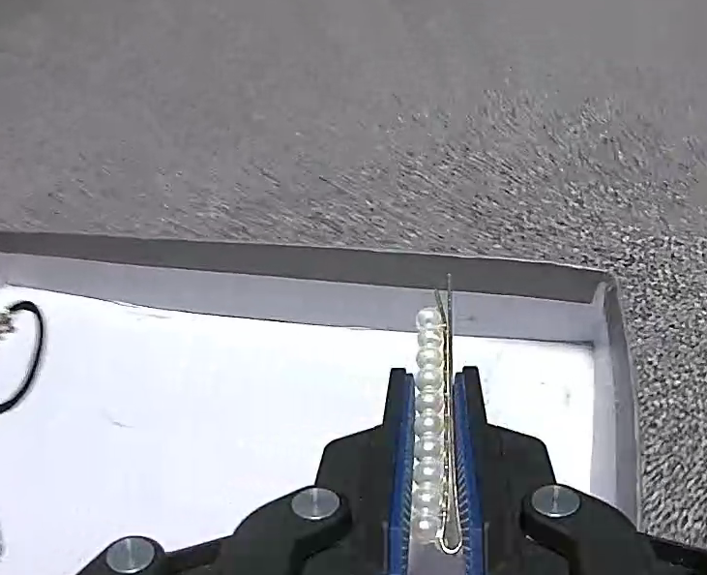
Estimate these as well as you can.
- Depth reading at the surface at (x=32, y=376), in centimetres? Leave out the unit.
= 22.6
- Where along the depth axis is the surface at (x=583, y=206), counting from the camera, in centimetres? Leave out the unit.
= 23.3
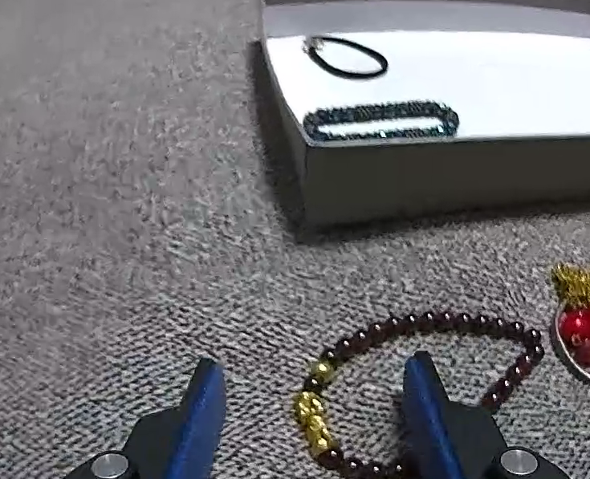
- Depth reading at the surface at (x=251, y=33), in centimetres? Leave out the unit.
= 30.5
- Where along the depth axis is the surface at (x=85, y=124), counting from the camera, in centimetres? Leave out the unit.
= 22.5
